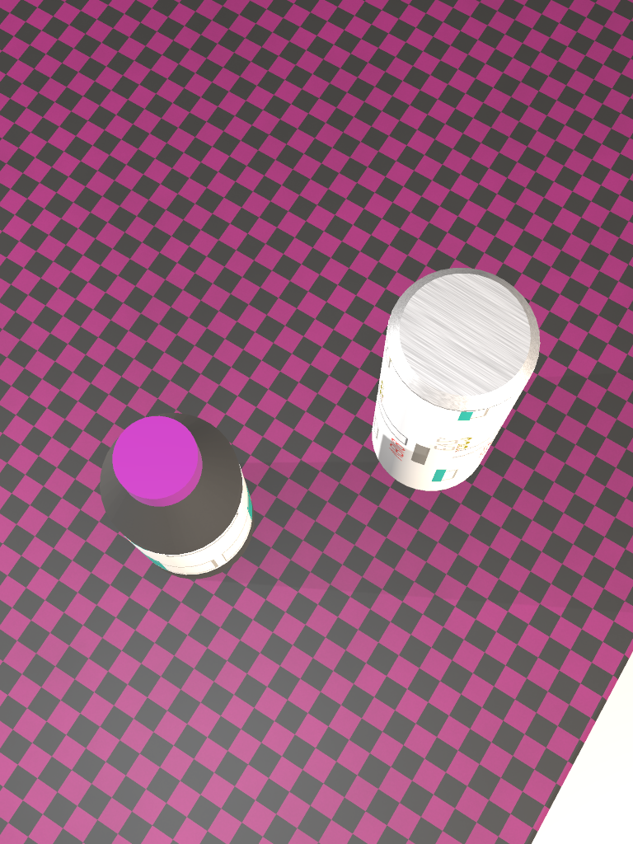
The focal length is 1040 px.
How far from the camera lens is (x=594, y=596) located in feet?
1.520

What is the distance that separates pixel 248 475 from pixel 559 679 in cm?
16.5

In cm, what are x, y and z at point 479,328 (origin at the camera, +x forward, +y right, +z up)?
(35.6, 5.6, 3.2)

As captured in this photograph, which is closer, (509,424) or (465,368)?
(465,368)

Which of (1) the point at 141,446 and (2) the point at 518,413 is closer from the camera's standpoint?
(1) the point at 141,446

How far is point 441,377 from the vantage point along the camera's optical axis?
35.2 cm

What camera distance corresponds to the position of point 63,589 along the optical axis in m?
0.466

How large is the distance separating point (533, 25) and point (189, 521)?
1.105ft

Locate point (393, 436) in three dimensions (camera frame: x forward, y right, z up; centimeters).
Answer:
(42.0, 3.1, -0.6)

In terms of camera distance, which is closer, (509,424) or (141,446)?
(141,446)

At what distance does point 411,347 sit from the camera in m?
0.355

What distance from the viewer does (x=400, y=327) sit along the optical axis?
0.357 meters

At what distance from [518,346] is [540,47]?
25.9cm

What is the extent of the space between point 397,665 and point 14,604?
17.3cm

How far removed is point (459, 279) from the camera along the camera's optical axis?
1.186 ft

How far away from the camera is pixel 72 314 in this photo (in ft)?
1.653

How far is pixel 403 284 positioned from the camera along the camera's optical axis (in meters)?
0.506
